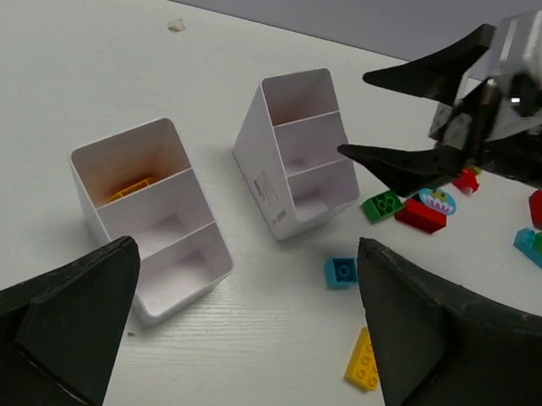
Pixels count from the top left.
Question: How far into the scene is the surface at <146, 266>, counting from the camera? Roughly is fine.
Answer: I'd say 0.37 meters.

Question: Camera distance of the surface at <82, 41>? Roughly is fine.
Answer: Close to 0.52 meters.

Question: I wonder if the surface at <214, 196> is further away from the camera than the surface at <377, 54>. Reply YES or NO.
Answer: NO

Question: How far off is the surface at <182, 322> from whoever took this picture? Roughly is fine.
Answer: About 0.41 meters from the camera.

